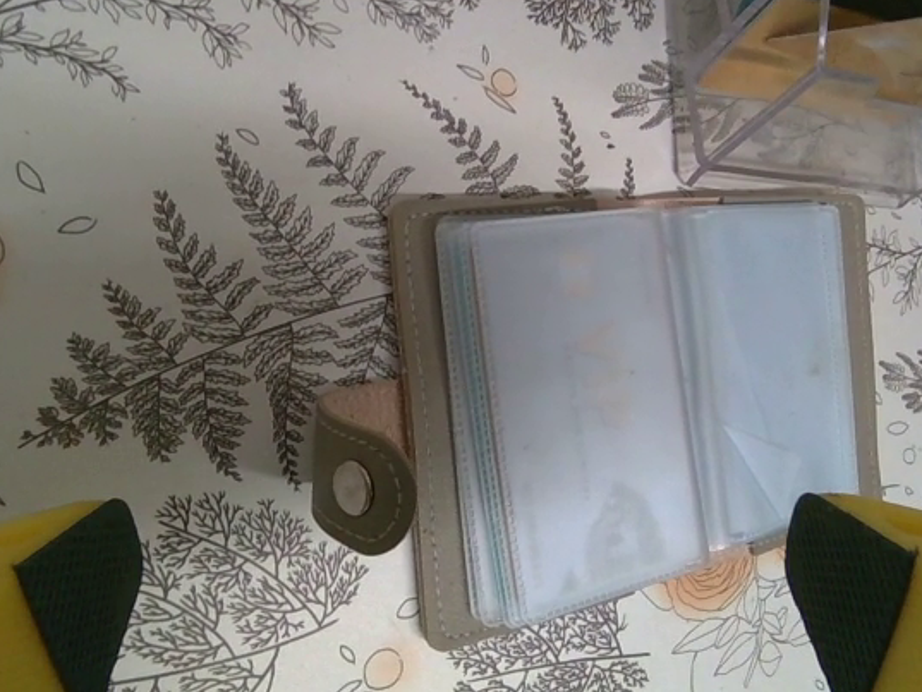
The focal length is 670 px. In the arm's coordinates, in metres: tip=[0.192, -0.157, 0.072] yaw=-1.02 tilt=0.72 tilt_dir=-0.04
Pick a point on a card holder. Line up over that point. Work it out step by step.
Card holder: pixel (632, 406)
Spot straight below the gripper: (340, 471)
Offset right in the picture ~ 0.073 m
Offset up in the picture ~ 0.012 m
Picture right, in the arm's axes = (cos(yaw), sin(yaw)) = (cos(-1.02), sin(-1.02)) = (0.523, -0.852)
Picture up, in the arm's axes = (-sin(yaw), cos(yaw)) = (0.852, 0.523)
Move = offset right * picture right + offset up * picture up = 0.073 * (0.523, -0.852) + 0.012 * (0.852, 0.523) = (0.048, -0.056) m
Goal = tip + move = (0.192, -0.157) + (0.048, -0.056) = (0.240, -0.213) m
Length of the move = sqrt(0.048**2 + (-0.056)**2) = 0.074 m
Lined up already (within 0.02 m)? 0.074 >= 0.02, so no
